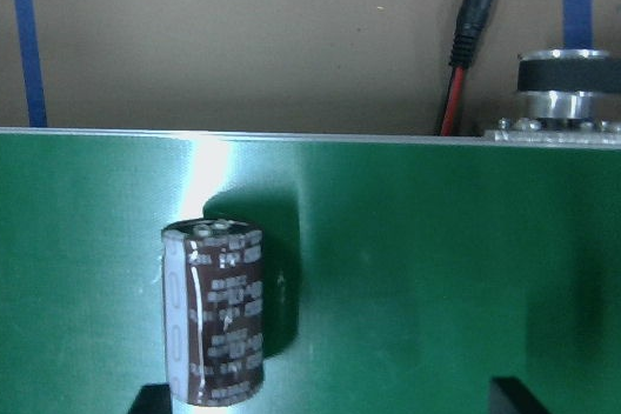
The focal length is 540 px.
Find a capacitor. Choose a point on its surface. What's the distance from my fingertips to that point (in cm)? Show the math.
Where the fingertips would meet: at (327, 393), depth ≈ 16.0 cm
Capacitor: at (211, 256), depth ≈ 15.5 cm
Forward = object depth − fingertip depth = 15.5 − 16.0 = -0.5 cm
Right of the fingertips ≈ -3.3 cm
Down from the fingertips ≈ -4.1 cm
Distance = √(forward² + right² + down²) = √((-0.5)² + (-3.3)² + (-4.1)²) = 5.3 cm
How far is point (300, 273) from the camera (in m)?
0.18
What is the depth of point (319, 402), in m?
0.18
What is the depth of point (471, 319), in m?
0.16
